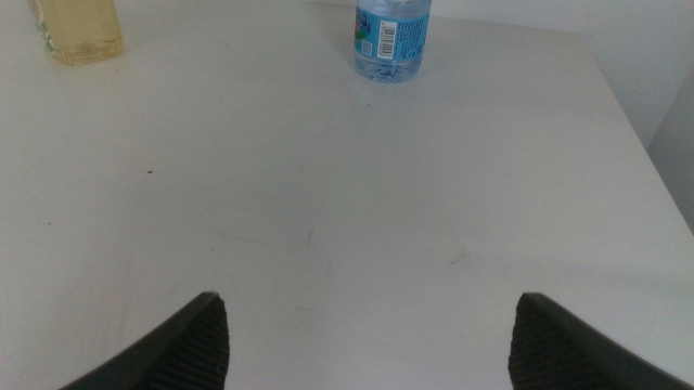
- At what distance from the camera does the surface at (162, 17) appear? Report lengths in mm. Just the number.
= 537
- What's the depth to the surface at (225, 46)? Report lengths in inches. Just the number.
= 19.6
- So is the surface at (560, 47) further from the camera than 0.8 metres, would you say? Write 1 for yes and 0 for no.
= 0
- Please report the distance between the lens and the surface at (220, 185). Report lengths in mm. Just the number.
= 340
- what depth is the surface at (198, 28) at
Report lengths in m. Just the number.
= 0.523
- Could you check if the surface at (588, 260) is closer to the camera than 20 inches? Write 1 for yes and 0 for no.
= 1
